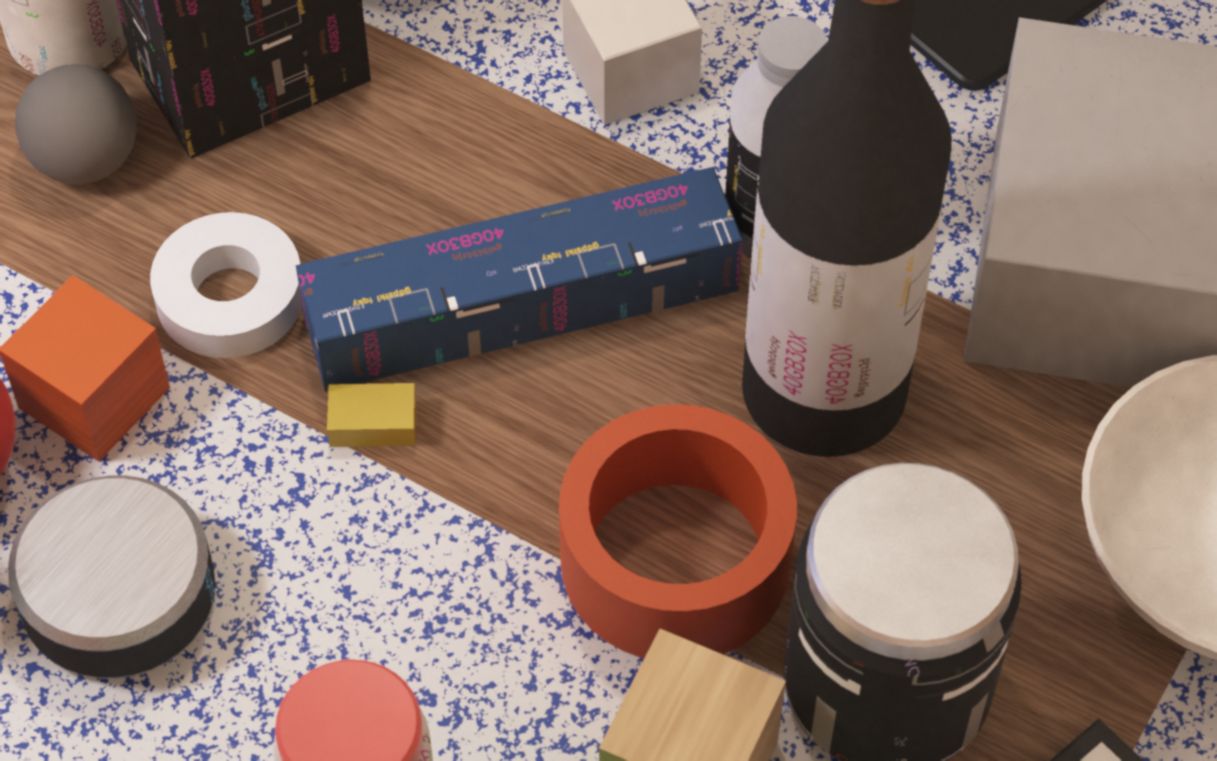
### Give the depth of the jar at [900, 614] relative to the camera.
104.4 centimeters

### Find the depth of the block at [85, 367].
118.5 centimeters

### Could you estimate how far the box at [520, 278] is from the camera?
121.9 centimeters

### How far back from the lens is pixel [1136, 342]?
120.7 centimeters

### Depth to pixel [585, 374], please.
124.2 centimeters

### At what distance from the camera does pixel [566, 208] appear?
124.0 centimeters

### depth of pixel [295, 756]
102.7 centimeters

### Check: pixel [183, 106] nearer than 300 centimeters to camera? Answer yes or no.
yes

